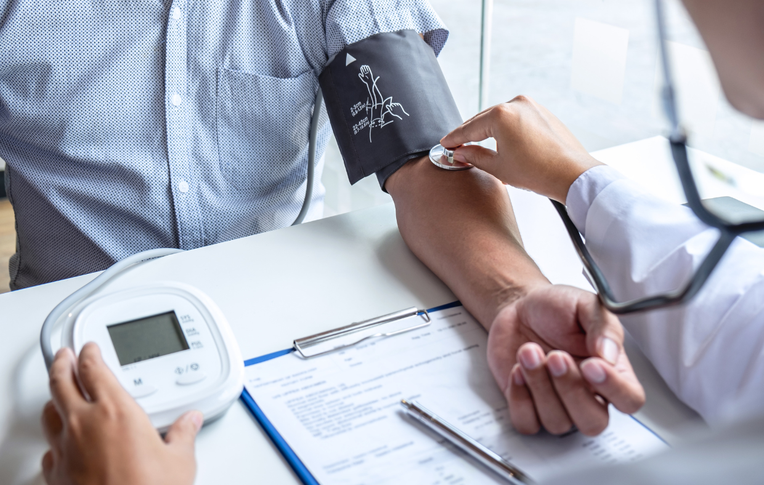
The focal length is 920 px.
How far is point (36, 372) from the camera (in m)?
0.631
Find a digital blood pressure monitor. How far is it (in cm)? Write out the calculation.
Position in the image: (162, 348)
Endpoints: (63, 301), (241, 387)
Apparent span = √((241 − 63)² + (387 − 301)²) = 198 px
Physical span ≈ 13.1 cm
Depth = focal length × physical span / apparent span = 920 × 13.1 / 198 = 60.9 cm
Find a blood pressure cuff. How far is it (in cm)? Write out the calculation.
Position in the image: (386, 103)
Endpoints: (379, 181), (400, 31)
Apparent span = √((400 − 379)² + (181 − 31)²) = 151 px
Physical span ≈ 13.9 cm
Depth = focal length × physical span / apparent span = 920 × 13.9 / 151 = 84.7 cm
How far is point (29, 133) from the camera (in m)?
0.875
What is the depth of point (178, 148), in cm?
89.2
